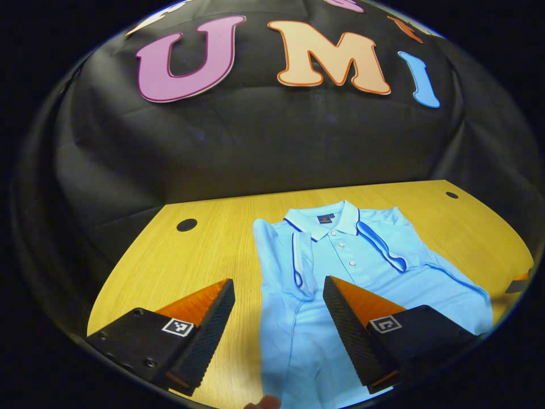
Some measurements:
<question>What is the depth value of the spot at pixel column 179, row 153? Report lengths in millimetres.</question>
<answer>Approx. 413 millimetres.</answer>
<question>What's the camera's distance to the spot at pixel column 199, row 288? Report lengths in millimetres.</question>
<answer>Approx. 226 millimetres.</answer>
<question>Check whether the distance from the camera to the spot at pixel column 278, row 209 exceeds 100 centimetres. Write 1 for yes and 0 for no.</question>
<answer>0</answer>
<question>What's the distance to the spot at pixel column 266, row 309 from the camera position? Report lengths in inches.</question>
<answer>Approx. 7.6 inches.</answer>
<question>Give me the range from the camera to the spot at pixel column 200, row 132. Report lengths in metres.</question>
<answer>Approx. 0.390 metres.</answer>
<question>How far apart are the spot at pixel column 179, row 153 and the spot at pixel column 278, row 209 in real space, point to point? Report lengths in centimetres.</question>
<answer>Approx. 30.8 centimetres.</answer>
